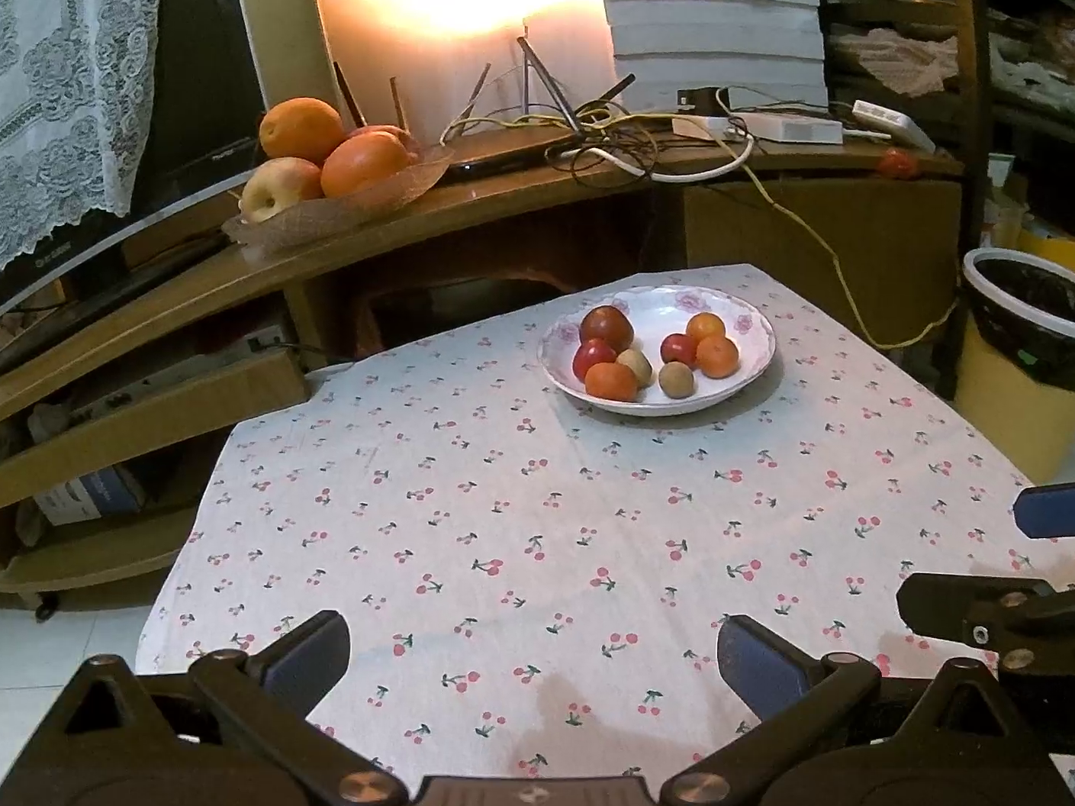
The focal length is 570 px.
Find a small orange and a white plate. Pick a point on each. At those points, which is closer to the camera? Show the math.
Small orange: at (610, 382), depth ~ 37.9 cm
White plate: at (657, 313), depth ~ 47.2 cm
Depths: 37.9 < 47.2
Closer to the camera: small orange
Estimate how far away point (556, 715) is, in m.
0.245
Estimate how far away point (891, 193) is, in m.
0.522
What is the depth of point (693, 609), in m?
0.273
